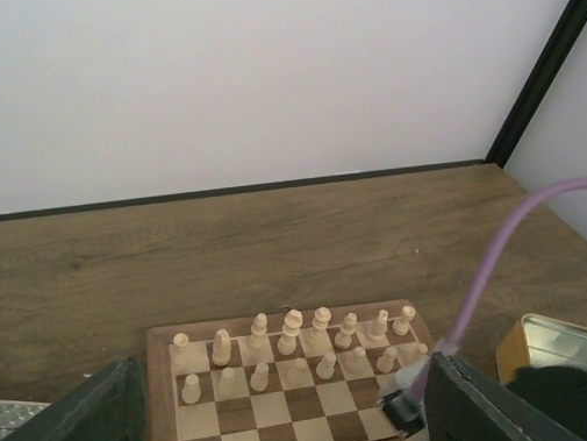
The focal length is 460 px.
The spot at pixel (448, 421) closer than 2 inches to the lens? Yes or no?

no

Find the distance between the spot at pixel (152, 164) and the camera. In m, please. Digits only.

0.612

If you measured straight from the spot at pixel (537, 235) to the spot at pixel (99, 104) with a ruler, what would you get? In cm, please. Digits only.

65.0

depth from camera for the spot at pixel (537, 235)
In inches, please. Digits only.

27.7

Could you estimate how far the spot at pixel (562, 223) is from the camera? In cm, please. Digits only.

74.2

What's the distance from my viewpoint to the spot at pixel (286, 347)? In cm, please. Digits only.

43.5

